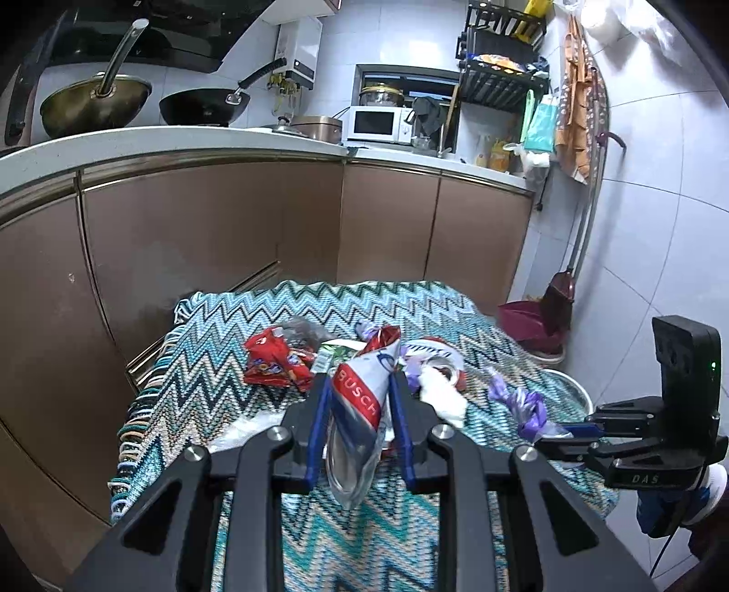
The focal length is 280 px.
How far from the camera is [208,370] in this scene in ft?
1.096

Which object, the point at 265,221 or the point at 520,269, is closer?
the point at 265,221

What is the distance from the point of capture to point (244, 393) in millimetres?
314

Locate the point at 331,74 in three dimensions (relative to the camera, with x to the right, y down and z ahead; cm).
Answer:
(-20.4, -158.2, 140.6)

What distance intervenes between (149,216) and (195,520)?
478 mm

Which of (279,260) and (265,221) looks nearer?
(265,221)

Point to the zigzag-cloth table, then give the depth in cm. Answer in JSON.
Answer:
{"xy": [228, 364], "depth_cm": 35.2}

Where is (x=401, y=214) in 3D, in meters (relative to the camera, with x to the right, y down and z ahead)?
(0.188, -0.431, 1.254)

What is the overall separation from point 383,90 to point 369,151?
2.513ft

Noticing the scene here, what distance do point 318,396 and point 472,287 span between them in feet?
4.437

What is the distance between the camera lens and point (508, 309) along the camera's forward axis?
96.8 centimetres

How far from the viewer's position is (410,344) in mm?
402

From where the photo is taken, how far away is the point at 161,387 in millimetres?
282

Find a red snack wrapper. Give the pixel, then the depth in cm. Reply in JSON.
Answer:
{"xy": [274, 362], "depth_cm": 30.1}

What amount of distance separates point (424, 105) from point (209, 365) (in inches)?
61.69

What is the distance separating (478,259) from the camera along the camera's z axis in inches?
49.17

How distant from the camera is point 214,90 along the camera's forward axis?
1.758 feet

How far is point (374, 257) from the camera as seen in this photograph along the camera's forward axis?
1.390 meters

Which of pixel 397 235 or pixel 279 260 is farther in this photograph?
pixel 397 235
